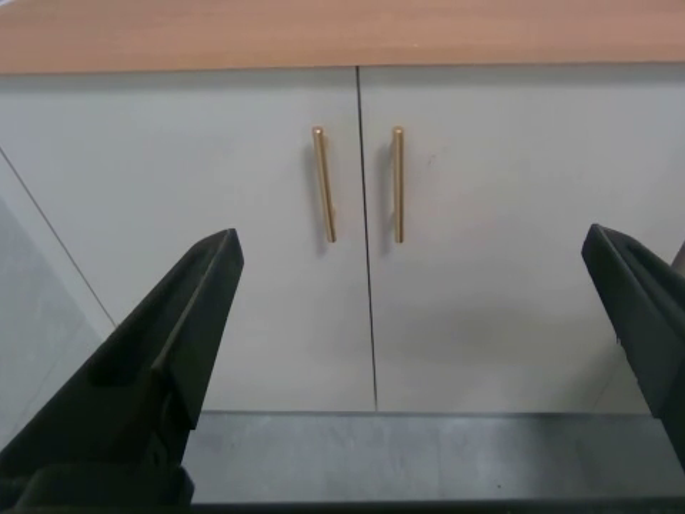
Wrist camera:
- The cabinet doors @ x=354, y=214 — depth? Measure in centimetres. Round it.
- 56 centimetres or so.
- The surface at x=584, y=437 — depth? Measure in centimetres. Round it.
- 94 centimetres or so.
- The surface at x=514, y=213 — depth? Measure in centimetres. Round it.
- 54 centimetres or so.
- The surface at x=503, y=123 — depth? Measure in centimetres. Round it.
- 46 centimetres or so.
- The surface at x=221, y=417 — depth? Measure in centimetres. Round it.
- 107 centimetres or so.
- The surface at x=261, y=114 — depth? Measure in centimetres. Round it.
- 47 centimetres or so.
